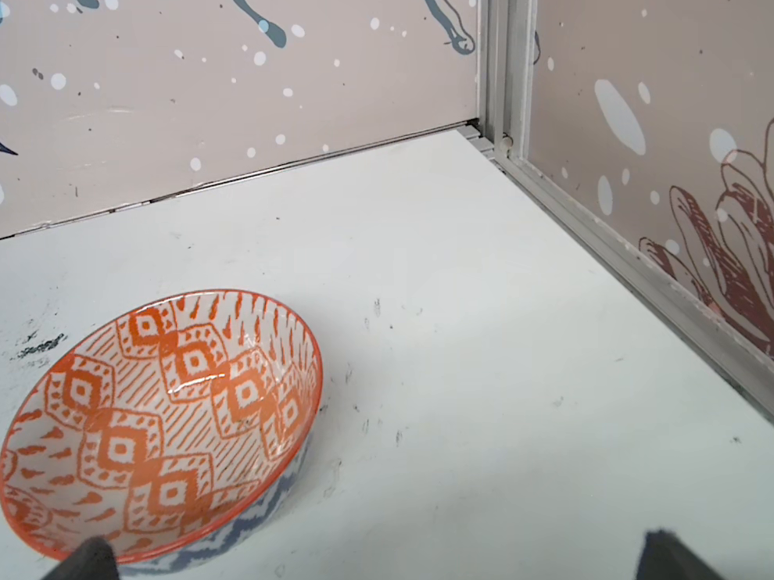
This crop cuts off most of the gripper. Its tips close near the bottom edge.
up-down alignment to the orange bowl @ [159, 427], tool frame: 8.5 centimeters down
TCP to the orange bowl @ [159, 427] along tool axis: 12.2 centimeters
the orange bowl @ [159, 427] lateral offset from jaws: 9.8 centimeters left
